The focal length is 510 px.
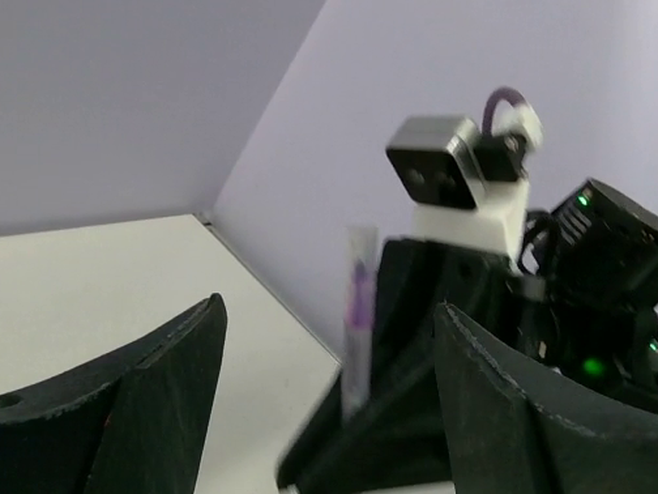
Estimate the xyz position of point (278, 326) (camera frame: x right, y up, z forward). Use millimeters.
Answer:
(-81, -128, 831)

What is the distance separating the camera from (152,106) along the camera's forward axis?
71.5 centimetres

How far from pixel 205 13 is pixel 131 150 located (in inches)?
8.65

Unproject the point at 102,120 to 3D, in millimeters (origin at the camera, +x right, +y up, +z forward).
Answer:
(-293, 163, 671)

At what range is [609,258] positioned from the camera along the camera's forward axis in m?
0.259

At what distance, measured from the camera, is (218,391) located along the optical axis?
0.659 m

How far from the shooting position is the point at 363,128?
2.689 feet

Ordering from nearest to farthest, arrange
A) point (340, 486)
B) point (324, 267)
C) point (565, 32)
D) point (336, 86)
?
point (340, 486)
point (565, 32)
point (336, 86)
point (324, 267)

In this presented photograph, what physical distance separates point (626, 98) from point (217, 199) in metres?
0.698

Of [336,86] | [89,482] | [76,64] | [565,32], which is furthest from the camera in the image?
[336,86]

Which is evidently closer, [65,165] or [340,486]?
[340,486]

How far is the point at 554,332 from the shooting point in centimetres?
27.3

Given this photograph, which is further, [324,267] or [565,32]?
[324,267]

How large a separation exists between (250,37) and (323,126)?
0.180 m

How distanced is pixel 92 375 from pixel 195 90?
72.6cm

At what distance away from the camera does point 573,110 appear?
66.2 cm

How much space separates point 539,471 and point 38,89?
65.2 cm

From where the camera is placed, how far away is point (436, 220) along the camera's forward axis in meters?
0.256

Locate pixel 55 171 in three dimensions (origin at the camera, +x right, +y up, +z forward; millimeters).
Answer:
(-354, 97, 672)

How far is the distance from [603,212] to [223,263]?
2.310ft

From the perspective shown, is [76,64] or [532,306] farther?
[76,64]

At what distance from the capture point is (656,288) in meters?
0.271

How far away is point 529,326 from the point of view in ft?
0.735
